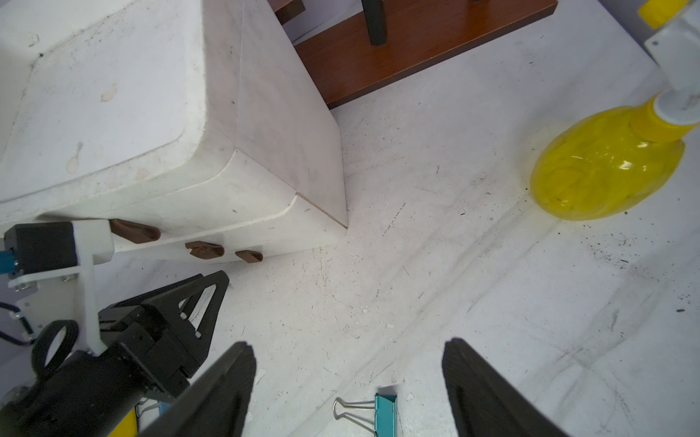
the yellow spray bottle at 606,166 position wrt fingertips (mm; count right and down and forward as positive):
218, -29, 139
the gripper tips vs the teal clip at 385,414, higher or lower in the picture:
higher
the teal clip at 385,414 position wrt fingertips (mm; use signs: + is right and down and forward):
44, 227, 92
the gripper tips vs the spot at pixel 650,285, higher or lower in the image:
lower
